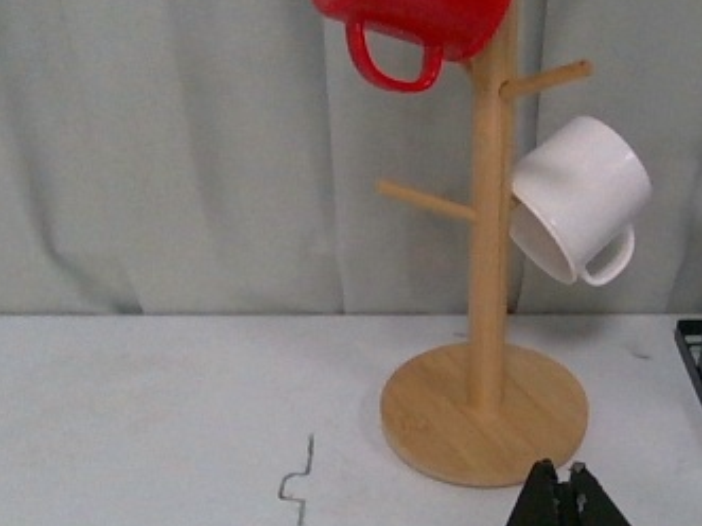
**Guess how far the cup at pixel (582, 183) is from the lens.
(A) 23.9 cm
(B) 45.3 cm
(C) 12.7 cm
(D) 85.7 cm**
B

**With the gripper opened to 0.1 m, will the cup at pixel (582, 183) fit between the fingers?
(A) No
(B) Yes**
B

